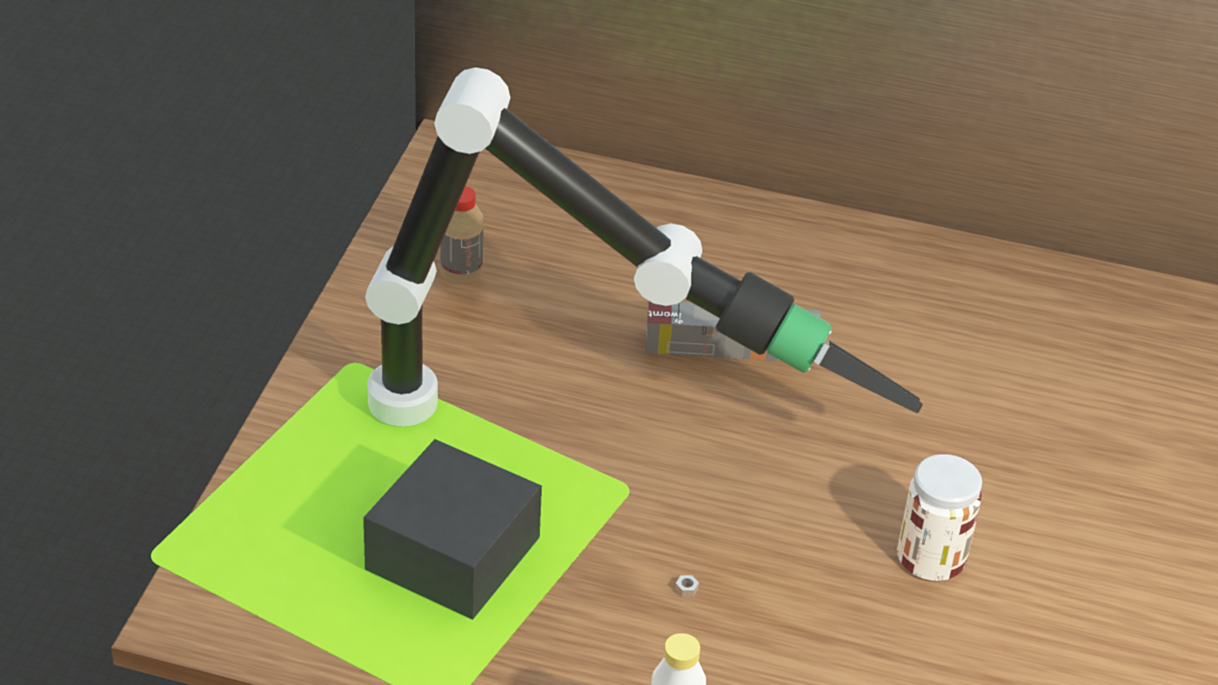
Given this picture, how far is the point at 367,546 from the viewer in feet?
6.99

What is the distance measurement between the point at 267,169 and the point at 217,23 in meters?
0.46

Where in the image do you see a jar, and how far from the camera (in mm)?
(940, 517), 2119 mm

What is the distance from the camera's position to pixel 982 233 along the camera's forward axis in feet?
8.52

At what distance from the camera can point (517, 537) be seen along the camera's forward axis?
2140 mm

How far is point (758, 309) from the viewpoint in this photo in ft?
7.01

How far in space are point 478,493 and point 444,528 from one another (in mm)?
57

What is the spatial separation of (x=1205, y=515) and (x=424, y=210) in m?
0.86

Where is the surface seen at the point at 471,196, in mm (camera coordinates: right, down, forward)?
(-151, -159, 2425)

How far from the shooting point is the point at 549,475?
226.5 cm

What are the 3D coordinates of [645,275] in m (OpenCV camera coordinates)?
(0.035, -0.065, 2.150)

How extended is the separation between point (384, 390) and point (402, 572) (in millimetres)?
243

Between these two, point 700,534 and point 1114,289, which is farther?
point 1114,289

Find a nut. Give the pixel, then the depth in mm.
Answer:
(686, 581), 2161 mm

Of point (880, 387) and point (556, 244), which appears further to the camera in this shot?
point (556, 244)

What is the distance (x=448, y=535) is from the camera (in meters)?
2.09

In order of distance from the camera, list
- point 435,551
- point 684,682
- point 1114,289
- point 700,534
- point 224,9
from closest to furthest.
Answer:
1. point 684,682
2. point 435,551
3. point 700,534
4. point 1114,289
5. point 224,9

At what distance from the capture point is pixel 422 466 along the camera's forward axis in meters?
2.16

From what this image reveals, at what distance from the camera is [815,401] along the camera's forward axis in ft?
7.78
